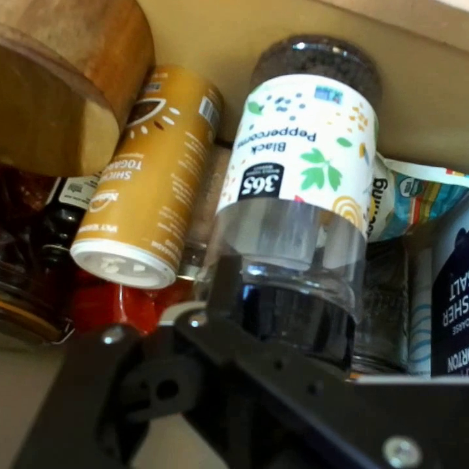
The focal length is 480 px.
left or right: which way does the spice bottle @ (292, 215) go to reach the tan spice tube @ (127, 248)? left
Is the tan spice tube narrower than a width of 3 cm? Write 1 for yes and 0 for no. 0
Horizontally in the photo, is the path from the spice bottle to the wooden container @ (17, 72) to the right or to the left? left
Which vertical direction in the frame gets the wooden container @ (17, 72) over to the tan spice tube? down
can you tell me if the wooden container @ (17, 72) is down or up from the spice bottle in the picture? up
